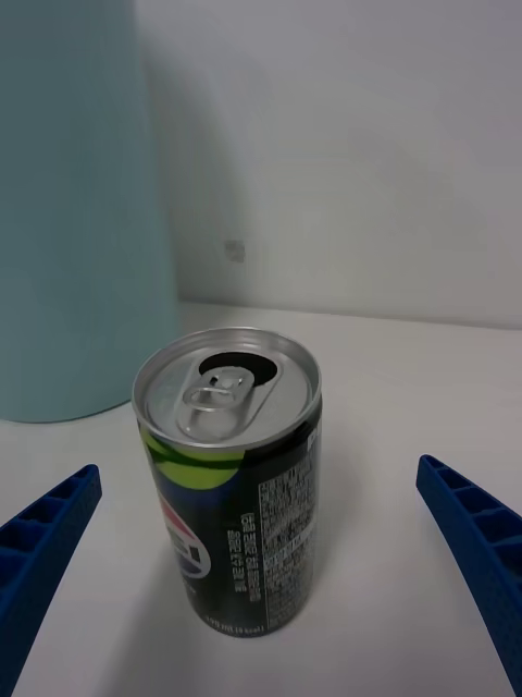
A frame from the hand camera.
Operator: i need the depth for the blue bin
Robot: about 20.2 cm
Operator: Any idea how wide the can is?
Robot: about 4.9 cm
